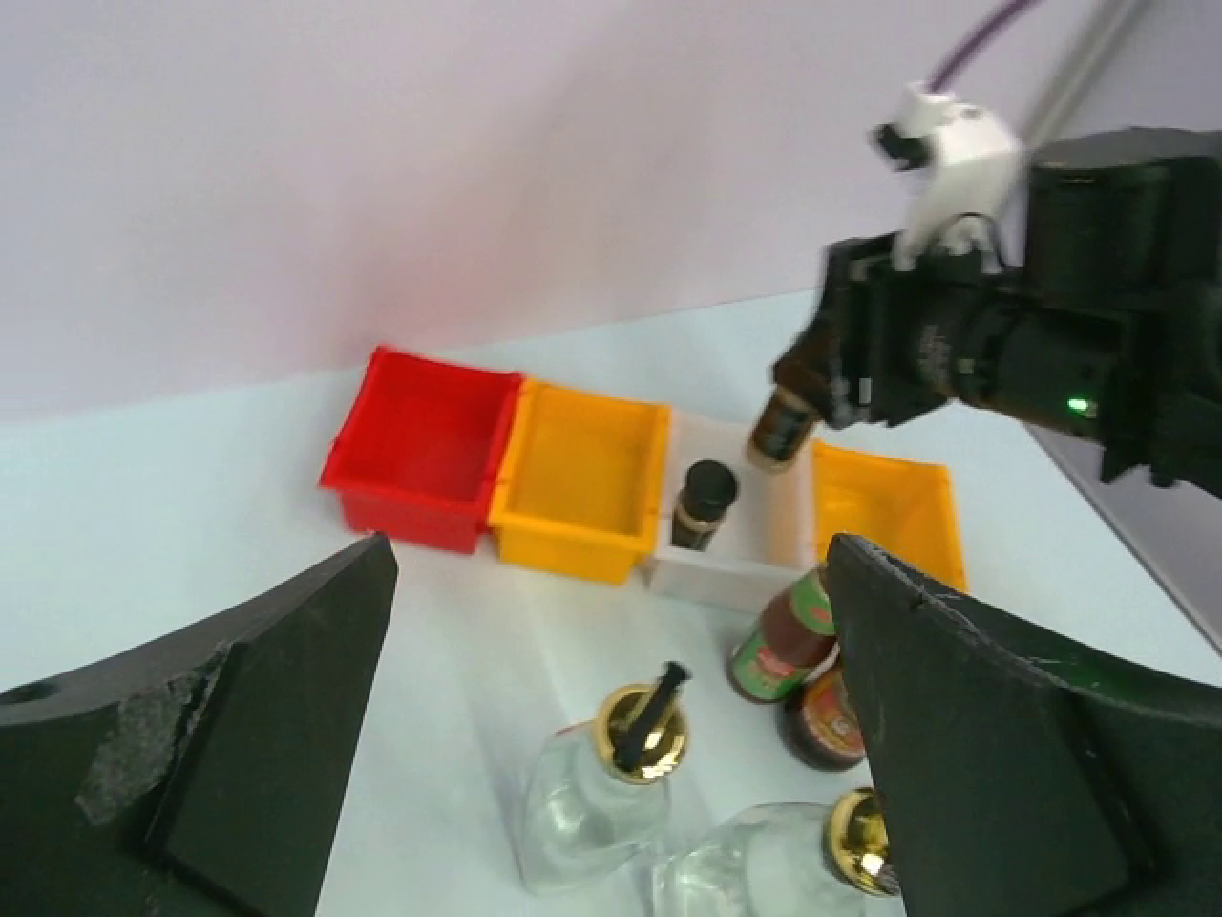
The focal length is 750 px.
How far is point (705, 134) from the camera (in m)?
0.629
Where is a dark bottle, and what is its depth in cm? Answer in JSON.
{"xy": [711, 486], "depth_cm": 54.0}
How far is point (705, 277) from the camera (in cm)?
77.8
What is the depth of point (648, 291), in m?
0.758
